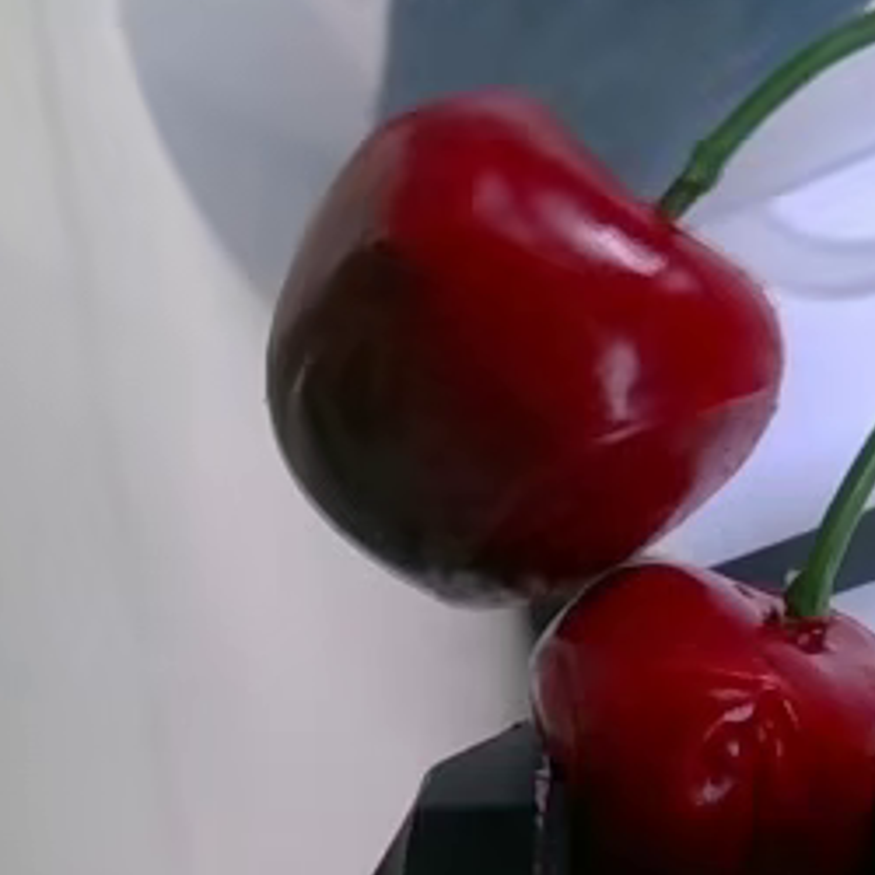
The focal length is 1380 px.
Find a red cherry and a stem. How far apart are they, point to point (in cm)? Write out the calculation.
Red cherry: at (519, 372), depth ≈ 8.1 cm
Stem: at (813, 593), depth ≈ 10.0 cm
Offset in the image plane ≈ 2.4 cm
Depth offset = 10.0 − 8.1 = 1.9 cm
Total distance = √(offset in the image plane² + depth offset²) = √(2.4² + 1.9²) = 3.1 cm
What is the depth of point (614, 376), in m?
0.082
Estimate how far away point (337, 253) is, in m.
0.083
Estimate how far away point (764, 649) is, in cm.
8.8
